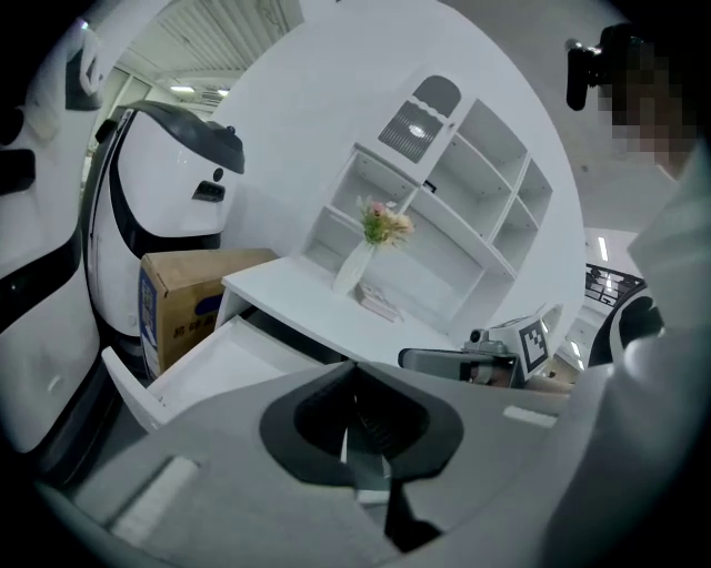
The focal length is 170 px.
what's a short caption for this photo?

white desk with shelves and a flower vase

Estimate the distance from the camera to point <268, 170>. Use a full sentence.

The camera depth at point <268, 170> is 31.5 inches.

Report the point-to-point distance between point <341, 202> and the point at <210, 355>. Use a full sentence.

A string stretched from point <341, 202> to the point at <210, 355> would measure 32.9 inches.

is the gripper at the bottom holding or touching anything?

it doesn't look like it's holding anything.

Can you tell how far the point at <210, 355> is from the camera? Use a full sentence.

The point at <210, 355> appears at a camera distance of 11.6 inches.

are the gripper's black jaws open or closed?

the jaws look closed, with their tips together.

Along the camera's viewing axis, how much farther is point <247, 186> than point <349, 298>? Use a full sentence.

Point <247, 186> sits deeper in the scene than point <349, 298>, by 7.2 inches.

